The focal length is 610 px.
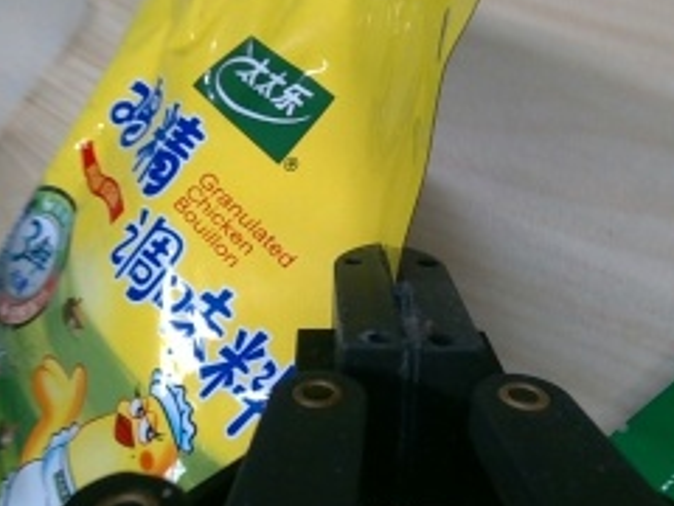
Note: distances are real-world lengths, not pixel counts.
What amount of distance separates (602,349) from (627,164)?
54mm

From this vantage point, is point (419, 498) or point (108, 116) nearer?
point (419, 498)

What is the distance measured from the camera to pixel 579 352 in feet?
0.526

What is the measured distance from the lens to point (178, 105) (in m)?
0.150

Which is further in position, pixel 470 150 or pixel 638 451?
pixel 470 150

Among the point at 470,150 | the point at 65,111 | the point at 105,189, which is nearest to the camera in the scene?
the point at 105,189

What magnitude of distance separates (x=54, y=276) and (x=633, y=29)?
184 millimetres

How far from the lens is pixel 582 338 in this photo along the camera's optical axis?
0.161 m

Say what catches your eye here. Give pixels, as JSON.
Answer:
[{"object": "yellow chicken-bouillon pouch", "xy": [290, 91]}]

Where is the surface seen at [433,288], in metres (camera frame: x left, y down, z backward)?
(-0.015, 0.005, -0.093)

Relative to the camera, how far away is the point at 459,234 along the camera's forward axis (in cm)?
18.2

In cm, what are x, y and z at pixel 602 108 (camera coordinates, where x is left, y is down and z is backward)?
(-7.8, -4.3, -18.1)

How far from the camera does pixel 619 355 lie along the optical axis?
157mm

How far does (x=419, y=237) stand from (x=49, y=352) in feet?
0.355

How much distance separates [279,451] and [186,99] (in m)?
0.110

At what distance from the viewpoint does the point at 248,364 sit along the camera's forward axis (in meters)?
0.114

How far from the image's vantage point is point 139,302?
0.439 ft

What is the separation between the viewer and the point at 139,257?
13.9 centimetres
